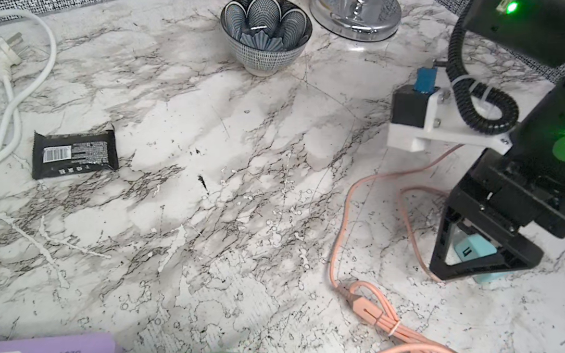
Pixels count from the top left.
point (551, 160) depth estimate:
25 centimetres
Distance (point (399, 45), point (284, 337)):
45 centimetres
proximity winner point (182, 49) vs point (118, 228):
point (118, 228)
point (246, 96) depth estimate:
43 centimetres
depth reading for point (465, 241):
28 centimetres
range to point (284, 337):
28 centimetres
